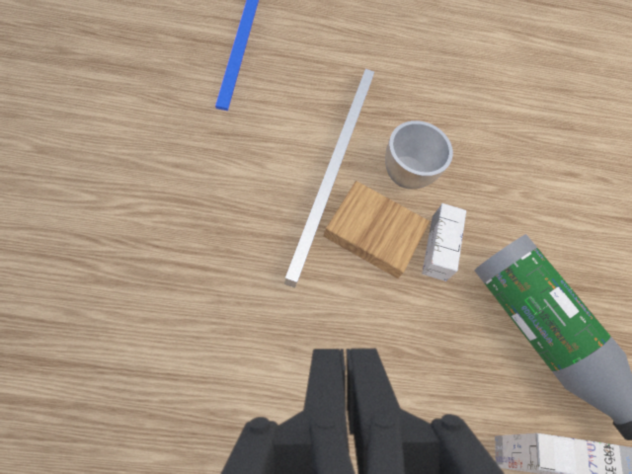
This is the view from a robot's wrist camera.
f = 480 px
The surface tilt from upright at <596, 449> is 90°.
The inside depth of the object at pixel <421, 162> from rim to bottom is 4 cm.
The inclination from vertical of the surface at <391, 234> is 90°.
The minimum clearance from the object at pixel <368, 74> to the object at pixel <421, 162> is 4 cm.
